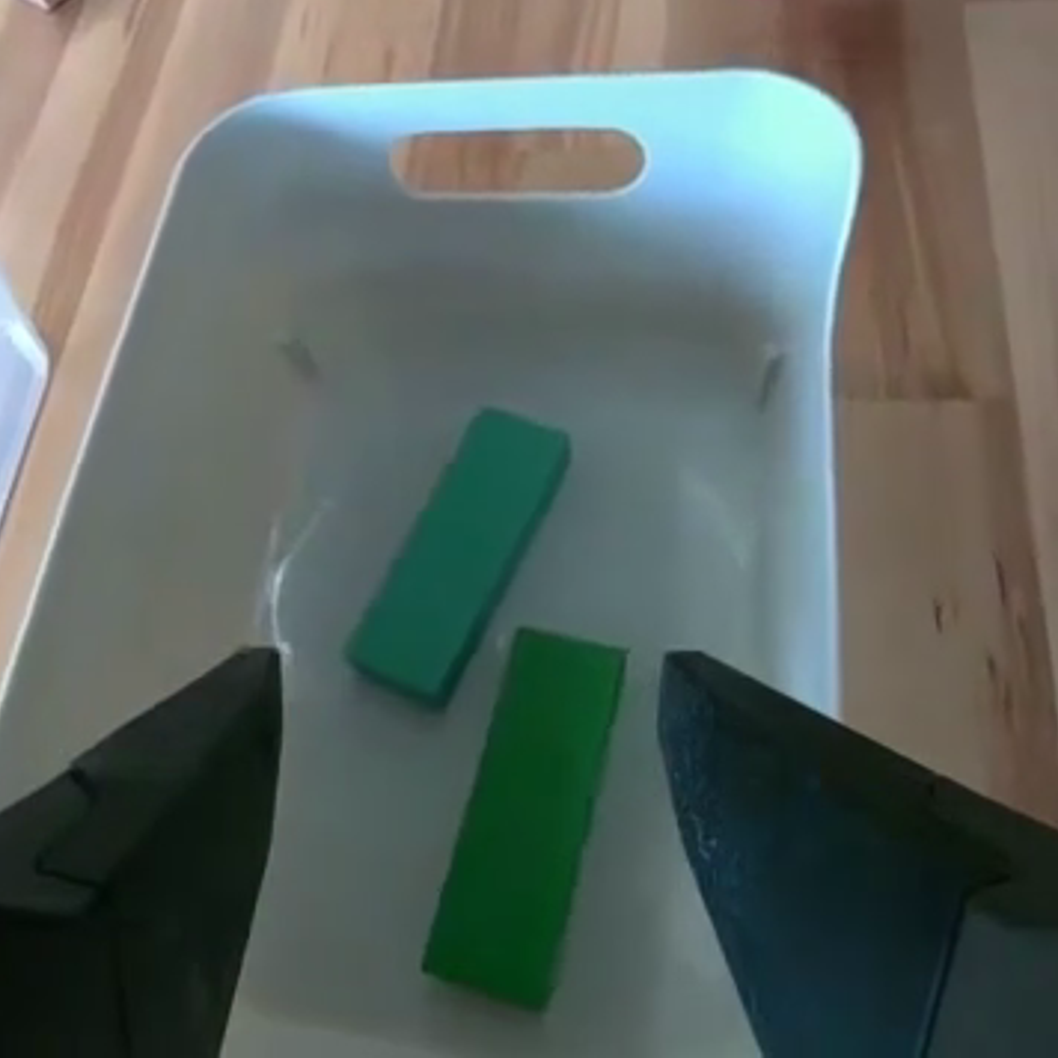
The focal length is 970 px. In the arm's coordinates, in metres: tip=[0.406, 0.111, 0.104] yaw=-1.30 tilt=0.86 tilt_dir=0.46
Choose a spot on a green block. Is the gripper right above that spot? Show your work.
Green block: pixel (494, 943)
Spot straight below the gripper: (555, 853)
Error right in the picture ≈ -0.014 m
Error up in the picture ≈ -0.017 m
Picture right, in the arm's axes = (cos(yaw), sin(yaw)) = (cos(-1.30), sin(-1.30)) = (0.267, -0.964)
Picture up, in the arm's axes = (-sin(yaw), cos(yaw)) = (0.964, 0.267)
Move = error right × picture right + error up × picture up = -0.014 × (0.267, -0.964) + (-0.017) × (0.964, 0.267) = (-0.020, 0.009) m
New position = tip + move = (0.406, 0.111) + (-0.020, 0.009) = (0.386, 0.120) m
Length of the move = √((-0.020)² + 0.009²) = 0.022 m
Lined up (within 0.02 m)? 0.022 ≥ 0.02, so no
